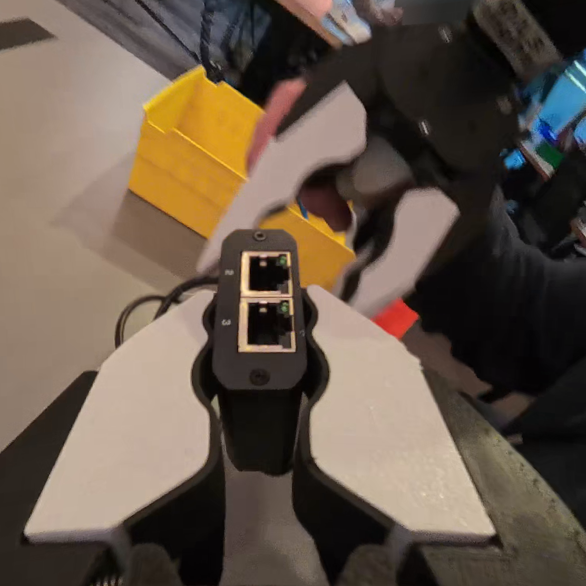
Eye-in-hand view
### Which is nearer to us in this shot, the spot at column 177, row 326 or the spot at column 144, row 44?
The spot at column 177, row 326

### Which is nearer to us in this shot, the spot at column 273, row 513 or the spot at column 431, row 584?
The spot at column 431, row 584

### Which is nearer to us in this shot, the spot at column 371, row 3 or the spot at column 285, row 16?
The spot at column 285, row 16

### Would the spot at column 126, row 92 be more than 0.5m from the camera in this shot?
Yes

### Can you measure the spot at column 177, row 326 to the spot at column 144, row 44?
3.122m

